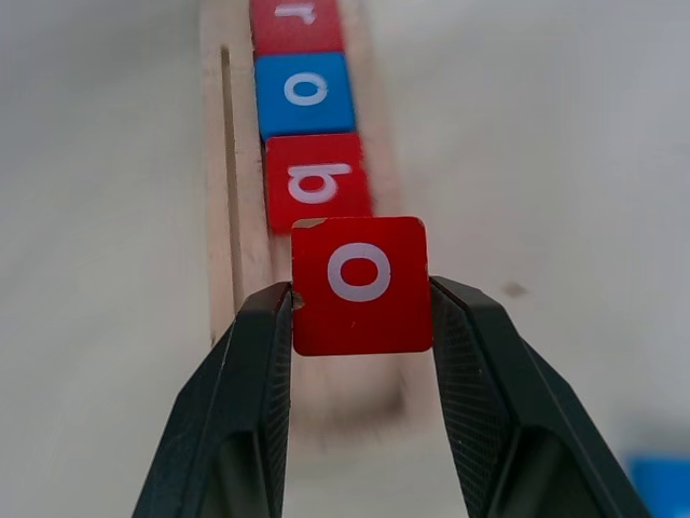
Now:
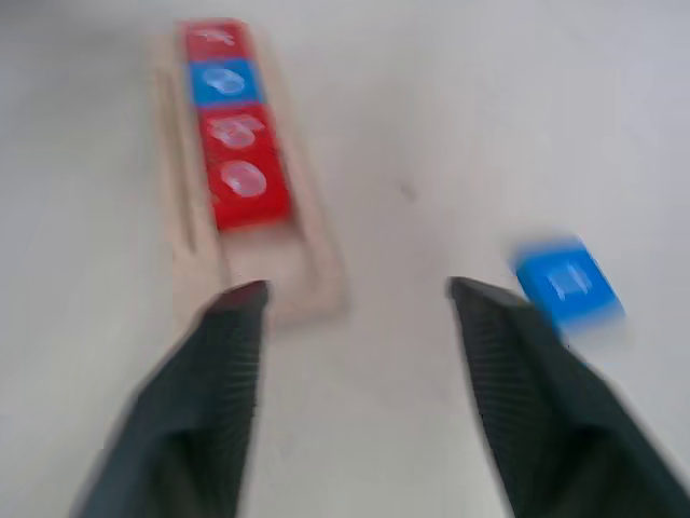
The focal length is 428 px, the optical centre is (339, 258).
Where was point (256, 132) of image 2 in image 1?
moved
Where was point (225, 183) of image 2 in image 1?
moved
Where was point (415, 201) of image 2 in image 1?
[508, 296]
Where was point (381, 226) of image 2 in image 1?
hidden
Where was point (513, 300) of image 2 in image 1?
on the gripper
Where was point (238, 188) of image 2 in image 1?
moved
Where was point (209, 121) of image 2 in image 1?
moved
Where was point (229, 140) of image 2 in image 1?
moved
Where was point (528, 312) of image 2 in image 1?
on the gripper
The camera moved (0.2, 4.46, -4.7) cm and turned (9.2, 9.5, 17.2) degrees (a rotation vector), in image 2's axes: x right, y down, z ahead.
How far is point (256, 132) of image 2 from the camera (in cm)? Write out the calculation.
In image 1: it moved, so can't triangulate
Estimated depth: about 16.9 cm
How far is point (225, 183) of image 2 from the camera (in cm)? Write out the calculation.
In image 1: it moved, so can't triangulate
Estimated depth: about 15.7 cm
